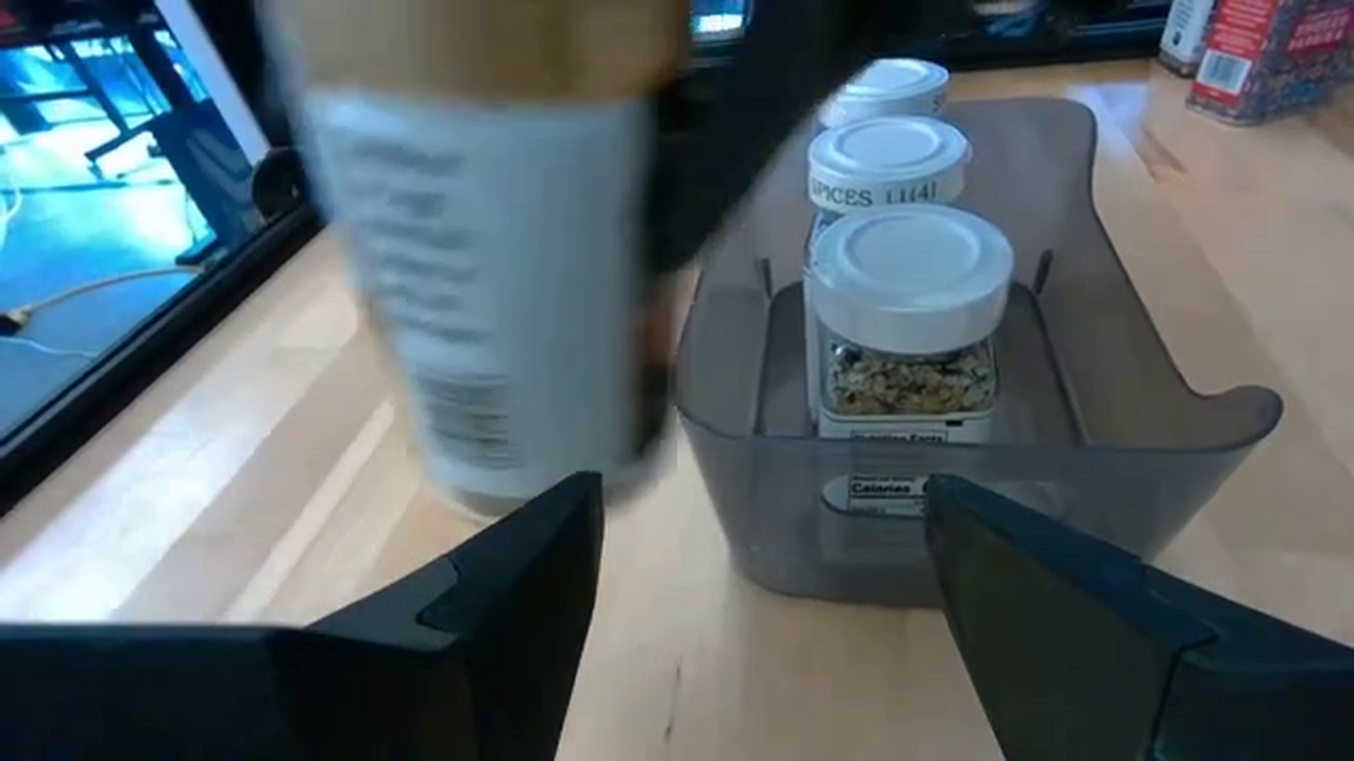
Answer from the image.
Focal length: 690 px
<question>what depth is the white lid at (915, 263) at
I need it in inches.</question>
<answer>It's about 6.0 inches away.</answer>
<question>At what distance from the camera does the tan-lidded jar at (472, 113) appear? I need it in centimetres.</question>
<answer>8.2 centimetres from the camera.</answer>
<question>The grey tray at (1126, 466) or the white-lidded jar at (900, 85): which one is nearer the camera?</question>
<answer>That would be the grey tray.</answer>
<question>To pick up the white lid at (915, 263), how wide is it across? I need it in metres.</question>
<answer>Close to 0.043 metres.</answer>
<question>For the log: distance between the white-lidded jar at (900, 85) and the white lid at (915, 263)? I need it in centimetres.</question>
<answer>Somewhere around 10.9 centimetres.</answer>
